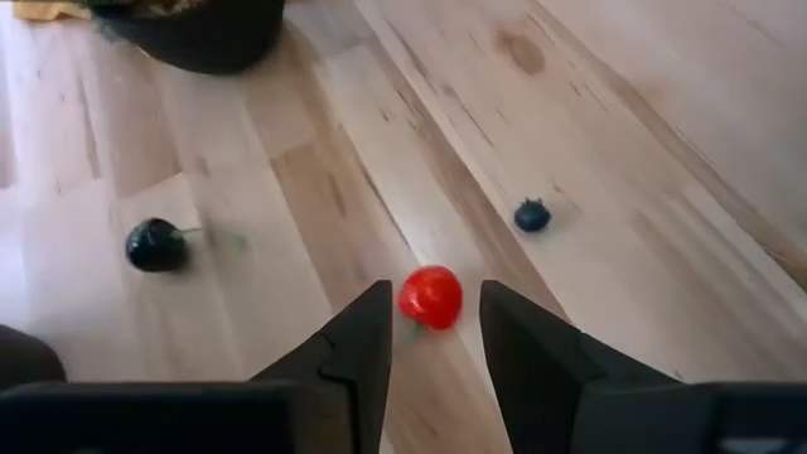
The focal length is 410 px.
If this photo were flipped top-to-bottom, would the dark round fruit near column 155, row 246 appear to the right or left of the dark berry?
Answer: left
If you widened the canvas to add room next to the dark round fruit near column 155, row 246 on the side away from the dark berry, which edge would you extend, left or right?
Answer: left
